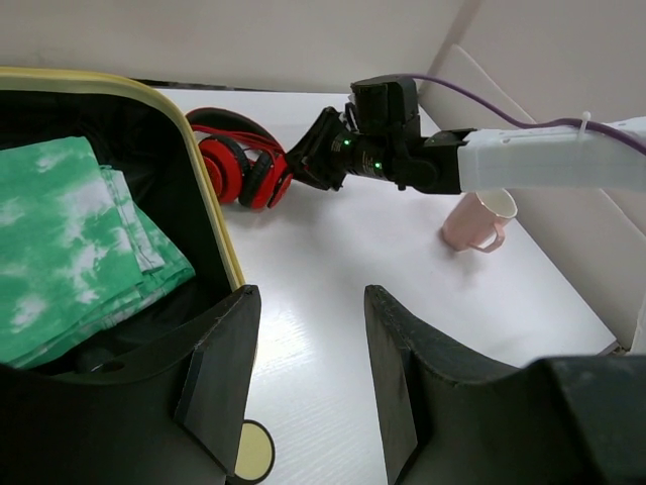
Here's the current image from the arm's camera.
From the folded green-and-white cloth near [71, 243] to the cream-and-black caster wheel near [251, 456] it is 0.259 meters.
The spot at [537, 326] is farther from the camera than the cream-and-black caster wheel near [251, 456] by 0.316 meters.
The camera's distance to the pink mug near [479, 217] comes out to 0.629 meters.
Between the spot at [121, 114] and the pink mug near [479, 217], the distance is 0.534 meters.
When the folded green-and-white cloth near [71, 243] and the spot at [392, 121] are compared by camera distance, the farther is the spot at [392, 121].
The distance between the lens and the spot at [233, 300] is 0.123 meters.
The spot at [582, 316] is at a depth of 0.729 meters.
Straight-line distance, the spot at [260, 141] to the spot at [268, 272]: 0.216 meters.
